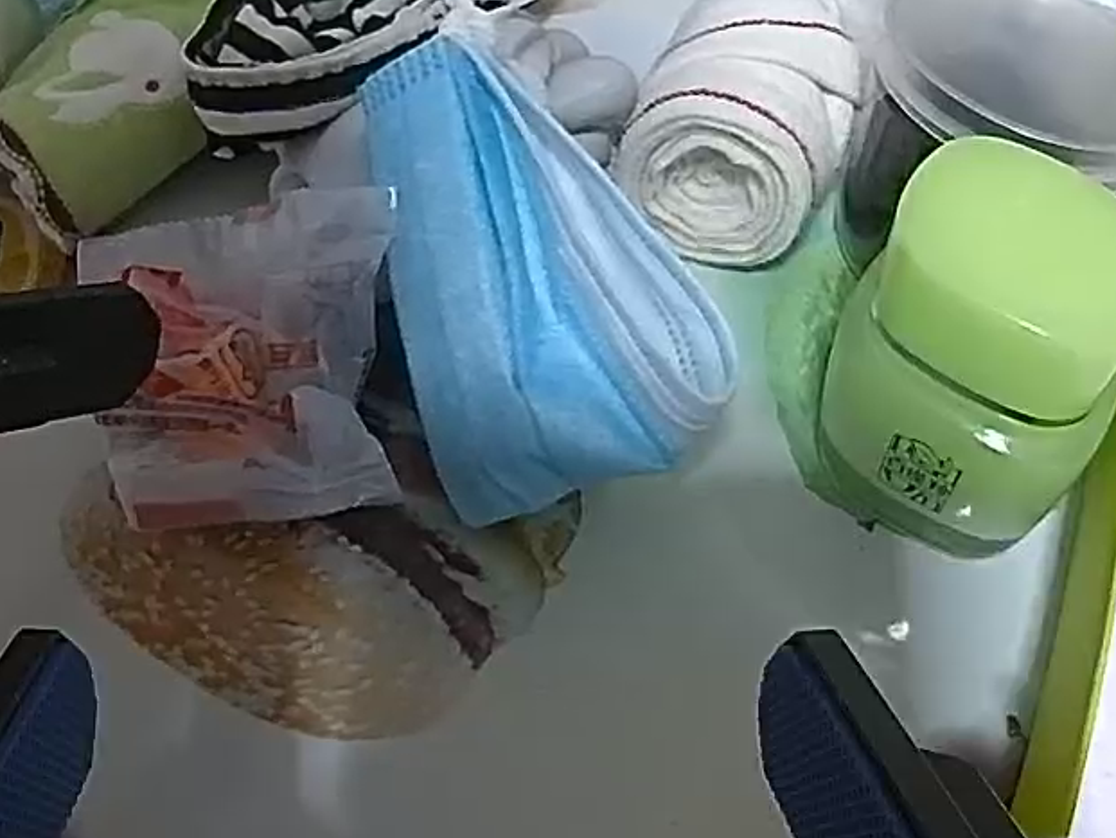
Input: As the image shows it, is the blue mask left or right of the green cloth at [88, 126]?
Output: Right.
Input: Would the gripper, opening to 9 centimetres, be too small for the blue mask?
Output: Nope.
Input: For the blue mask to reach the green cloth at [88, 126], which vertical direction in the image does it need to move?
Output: Up.
